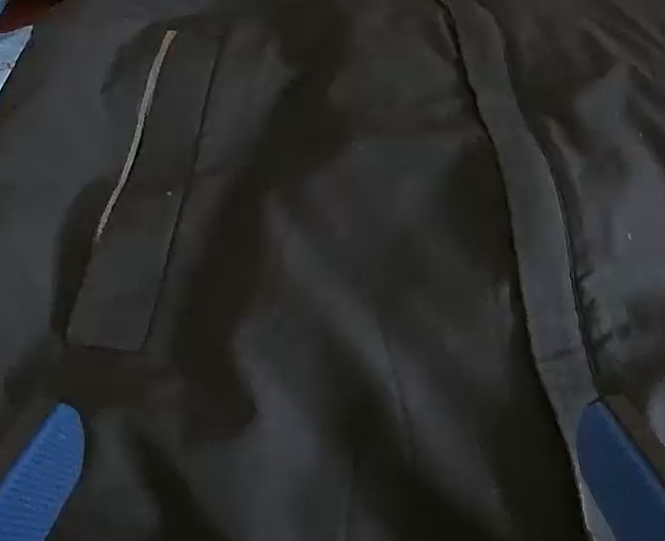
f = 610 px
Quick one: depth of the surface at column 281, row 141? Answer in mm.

263 millimeters.

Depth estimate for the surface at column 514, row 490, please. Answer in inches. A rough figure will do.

7 inches.

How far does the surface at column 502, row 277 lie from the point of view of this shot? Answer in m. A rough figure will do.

0.23 meters.

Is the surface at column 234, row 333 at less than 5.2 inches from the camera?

Nope.

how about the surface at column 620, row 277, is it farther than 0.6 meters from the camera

Nope.

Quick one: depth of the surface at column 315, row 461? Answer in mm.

189 millimeters.

